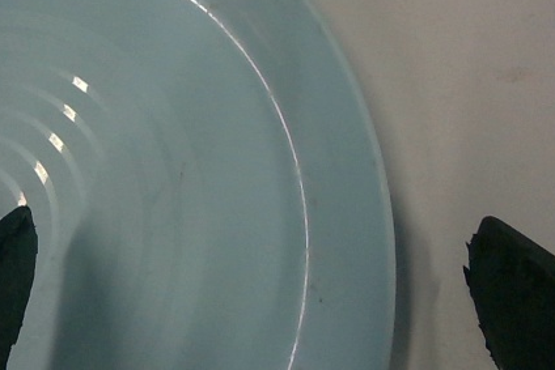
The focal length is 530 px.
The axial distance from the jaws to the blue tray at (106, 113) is 0.03 meters.
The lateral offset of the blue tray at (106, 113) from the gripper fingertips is 0.03 meters to the left.
